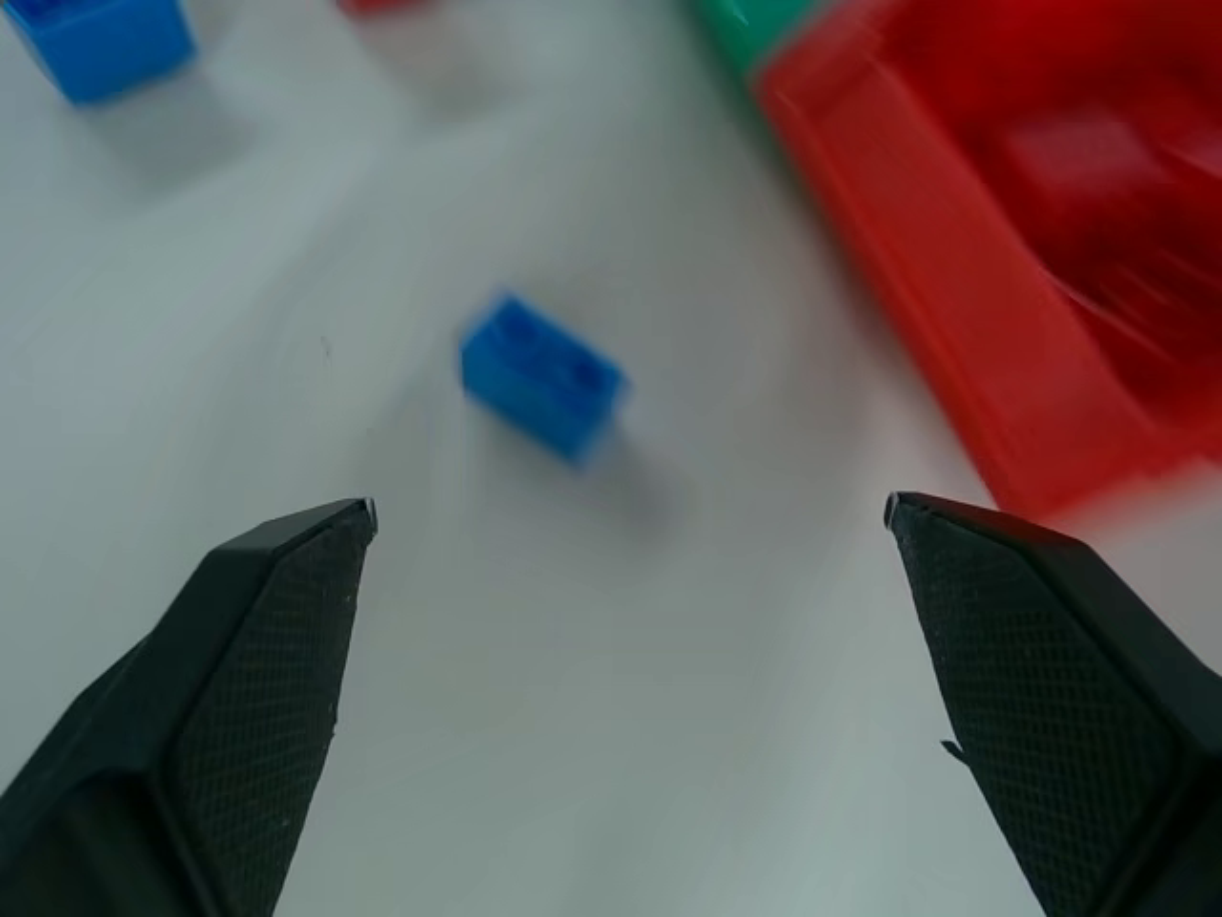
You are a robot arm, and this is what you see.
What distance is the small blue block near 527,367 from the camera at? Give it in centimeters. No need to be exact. About 15 cm.
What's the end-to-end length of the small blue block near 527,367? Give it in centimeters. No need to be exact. Roughly 3 cm.
